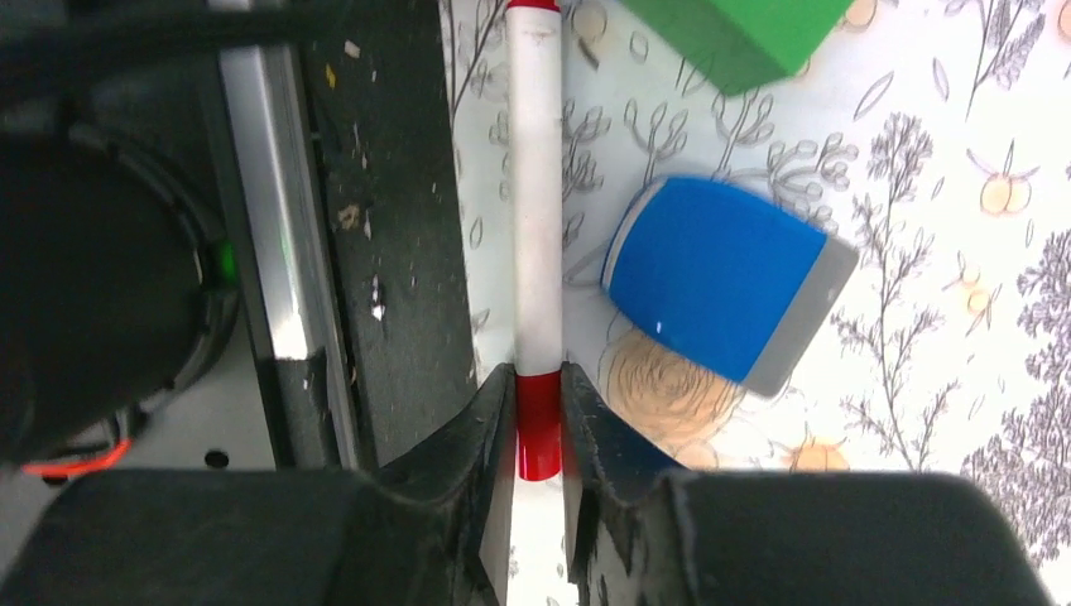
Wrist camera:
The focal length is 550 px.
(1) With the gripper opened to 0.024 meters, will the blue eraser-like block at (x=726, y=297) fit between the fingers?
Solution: no
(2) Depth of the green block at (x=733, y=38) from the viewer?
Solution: ~0.11 meters
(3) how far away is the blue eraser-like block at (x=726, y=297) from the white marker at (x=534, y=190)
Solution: ~0.05 meters
